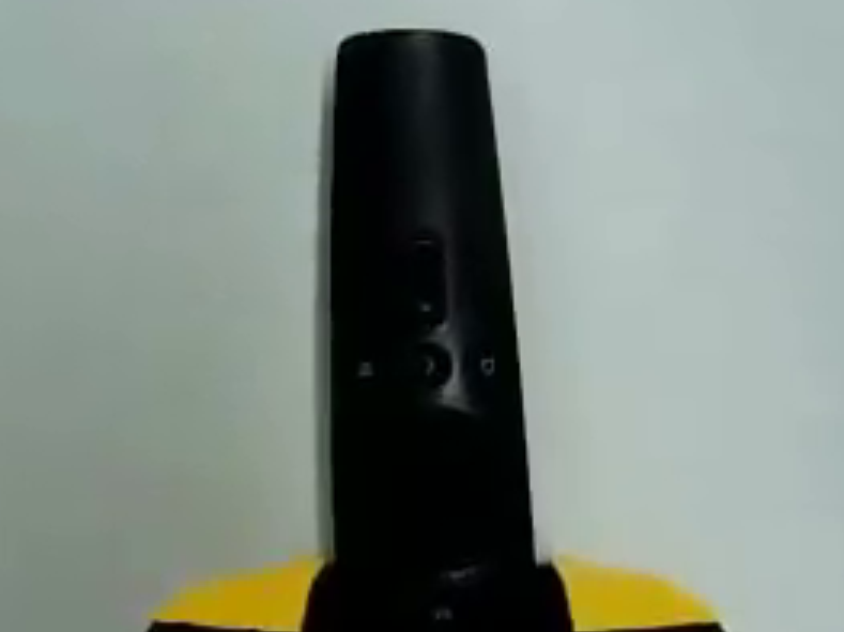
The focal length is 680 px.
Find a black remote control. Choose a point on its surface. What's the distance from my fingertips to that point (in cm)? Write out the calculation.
Where the fingertips would meet: pixel (493, 532), depth ≈ 12.8 cm
Black remote control: pixel (438, 595), depth ≈ 10.7 cm
Forward = object depth - fingertip depth = 10.7 - 12.8 = -2.1 cm
Right of the fingertips ≈ -1.1 cm
Down from the fingertips ≈ 0.3 cm
Total distance = √(forward² + right² + down²) = √((-2.1)² + (-1.1)² + 0.3²) = 2.4 cm
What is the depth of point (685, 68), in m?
0.171
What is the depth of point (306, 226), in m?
0.154
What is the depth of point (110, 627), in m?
0.118
